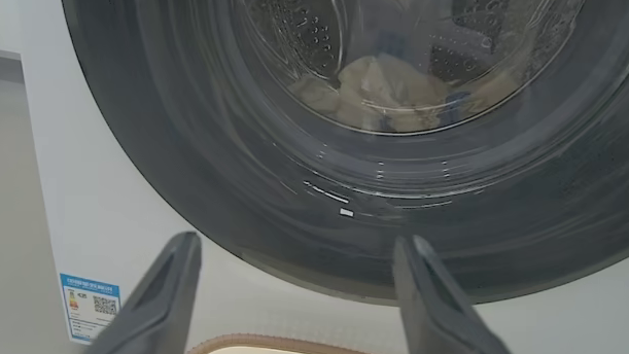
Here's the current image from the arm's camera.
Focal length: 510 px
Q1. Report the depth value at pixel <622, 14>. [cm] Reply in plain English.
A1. From the viewpoint of this photo, pixel <622, 14> is 34.2 cm away.

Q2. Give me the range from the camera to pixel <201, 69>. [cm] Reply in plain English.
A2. From the viewpoint of this photo, pixel <201, 69> is 38.6 cm away.

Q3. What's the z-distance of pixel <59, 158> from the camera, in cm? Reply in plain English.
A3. Pixel <59, 158> lies at roughly 44.5 cm from the camera.

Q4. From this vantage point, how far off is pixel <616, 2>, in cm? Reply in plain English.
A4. The depth of pixel <616, 2> is 34.0 cm.

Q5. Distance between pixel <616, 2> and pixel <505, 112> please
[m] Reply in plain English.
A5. The distance from pixel <616, 2> to pixel <505, 112> is 0.106 m.

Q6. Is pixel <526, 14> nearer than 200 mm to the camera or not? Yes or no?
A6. No

